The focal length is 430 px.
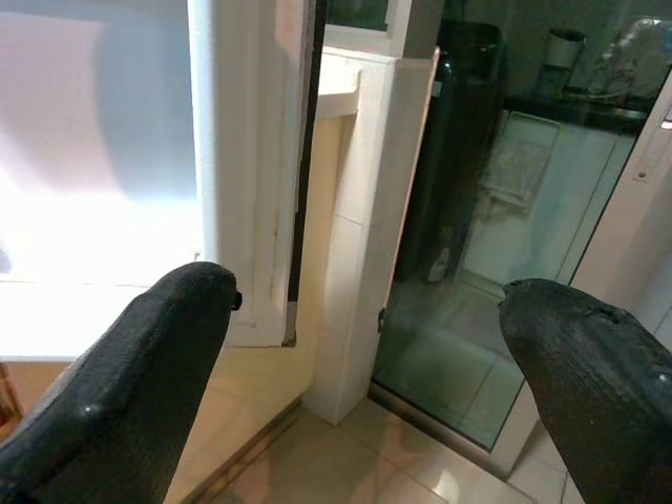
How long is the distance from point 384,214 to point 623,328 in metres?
0.721

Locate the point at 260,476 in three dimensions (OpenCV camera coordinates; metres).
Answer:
(-0.158, 0.477, 0.881)

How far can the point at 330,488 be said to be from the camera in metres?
0.864

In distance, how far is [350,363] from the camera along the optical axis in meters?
0.906

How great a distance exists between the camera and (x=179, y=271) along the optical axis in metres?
0.086

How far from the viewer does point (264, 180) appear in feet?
0.708

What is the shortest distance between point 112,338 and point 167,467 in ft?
0.077

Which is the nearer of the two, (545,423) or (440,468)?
(545,423)

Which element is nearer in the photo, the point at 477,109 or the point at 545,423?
the point at 545,423

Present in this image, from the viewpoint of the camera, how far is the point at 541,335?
0.080m

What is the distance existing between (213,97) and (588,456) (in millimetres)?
170

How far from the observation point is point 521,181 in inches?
34.67

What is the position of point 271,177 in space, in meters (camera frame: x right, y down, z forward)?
(-0.033, -0.035, 0.218)

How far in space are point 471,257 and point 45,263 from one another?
88.7 cm

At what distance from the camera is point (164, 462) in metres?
0.068

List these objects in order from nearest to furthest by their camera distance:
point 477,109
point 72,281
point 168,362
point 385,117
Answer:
point 168,362 → point 72,281 → point 385,117 → point 477,109

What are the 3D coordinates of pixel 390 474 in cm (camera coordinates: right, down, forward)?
(11.3, 48.4, 90.2)

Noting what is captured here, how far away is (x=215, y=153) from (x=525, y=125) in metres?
0.823

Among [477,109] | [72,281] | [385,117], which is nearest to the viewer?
[72,281]

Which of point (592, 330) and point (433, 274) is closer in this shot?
point (592, 330)

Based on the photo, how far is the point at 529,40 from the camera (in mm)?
826

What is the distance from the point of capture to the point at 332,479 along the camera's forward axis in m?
0.882

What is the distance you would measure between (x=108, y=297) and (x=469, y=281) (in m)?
0.888
